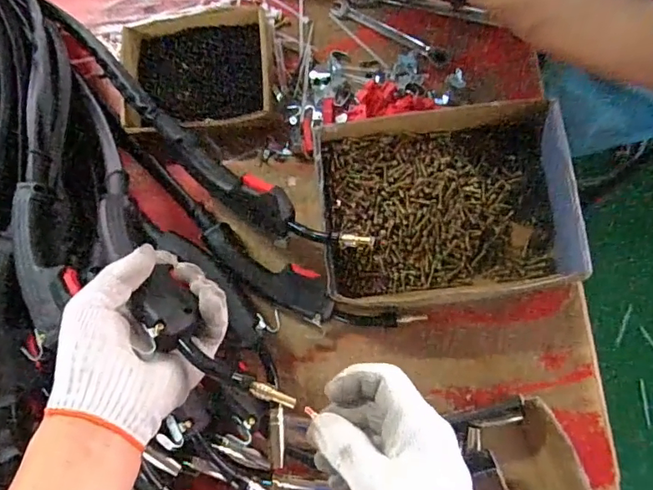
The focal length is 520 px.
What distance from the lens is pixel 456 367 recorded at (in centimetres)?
55.8

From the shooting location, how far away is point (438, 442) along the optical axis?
34.4 centimetres

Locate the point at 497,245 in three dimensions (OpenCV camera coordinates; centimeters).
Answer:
(18.6, 0.0, 56.3)

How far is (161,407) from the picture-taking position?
360 mm

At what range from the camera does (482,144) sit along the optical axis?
0.570m

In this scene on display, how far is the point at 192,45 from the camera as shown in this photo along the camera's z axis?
0.625 m

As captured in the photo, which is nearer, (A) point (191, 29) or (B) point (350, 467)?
(B) point (350, 467)

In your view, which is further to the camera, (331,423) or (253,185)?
(253,185)

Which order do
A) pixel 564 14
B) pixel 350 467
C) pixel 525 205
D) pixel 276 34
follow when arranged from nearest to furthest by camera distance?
pixel 350 467 → pixel 564 14 → pixel 525 205 → pixel 276 34

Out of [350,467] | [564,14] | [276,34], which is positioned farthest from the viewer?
[276,34]

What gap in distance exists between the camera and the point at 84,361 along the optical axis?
0.340m

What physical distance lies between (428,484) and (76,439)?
222 millimetres

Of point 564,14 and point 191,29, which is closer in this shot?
point 564,14

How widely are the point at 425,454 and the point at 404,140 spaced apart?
1.122ft

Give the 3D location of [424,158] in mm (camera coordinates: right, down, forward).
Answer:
(107, -95, 566)

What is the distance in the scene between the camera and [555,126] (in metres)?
0.517

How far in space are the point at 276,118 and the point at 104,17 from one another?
281 millimetres

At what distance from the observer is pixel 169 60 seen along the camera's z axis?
62.4cm

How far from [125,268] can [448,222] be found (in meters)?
0.334

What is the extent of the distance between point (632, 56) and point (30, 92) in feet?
2.001

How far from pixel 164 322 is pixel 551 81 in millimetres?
532

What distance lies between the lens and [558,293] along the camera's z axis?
1.808ft

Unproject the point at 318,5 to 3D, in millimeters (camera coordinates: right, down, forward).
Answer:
(-9, -296, 631)
